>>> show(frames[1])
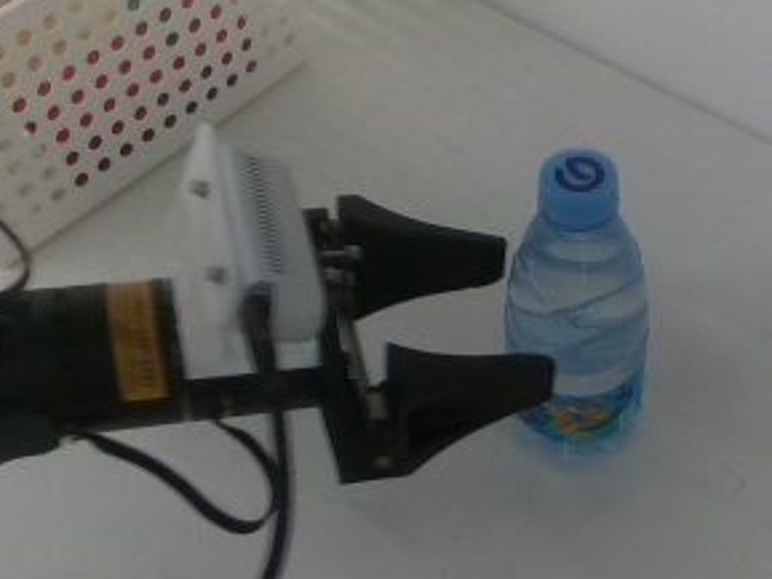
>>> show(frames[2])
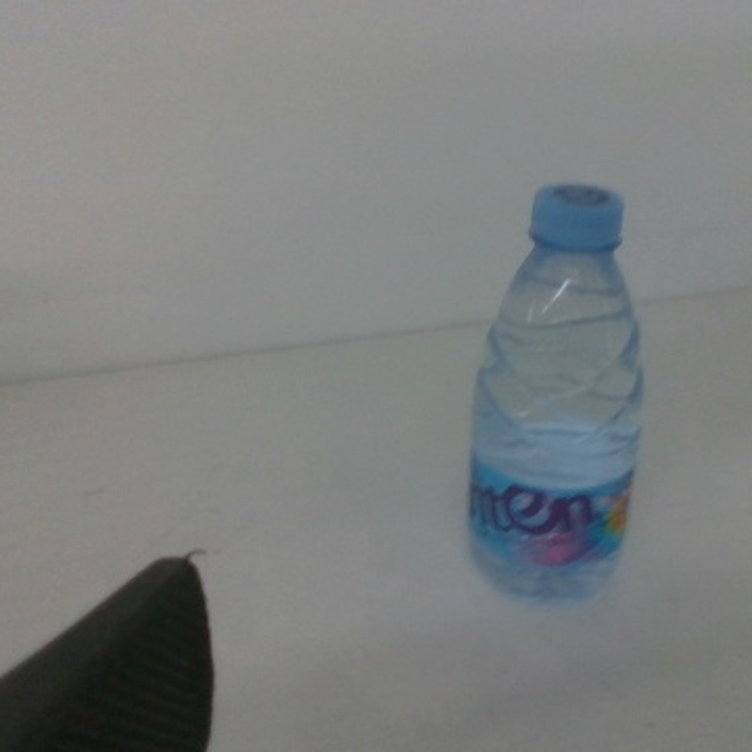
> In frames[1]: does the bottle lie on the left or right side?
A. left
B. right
B
